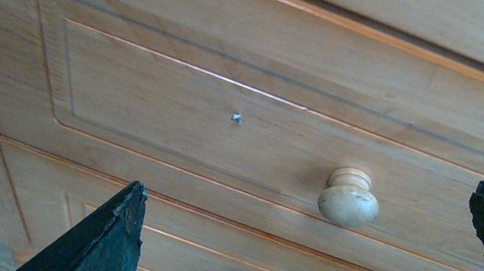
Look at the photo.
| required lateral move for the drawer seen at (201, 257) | Left. |
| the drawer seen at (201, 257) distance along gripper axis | 11.0 cm. |
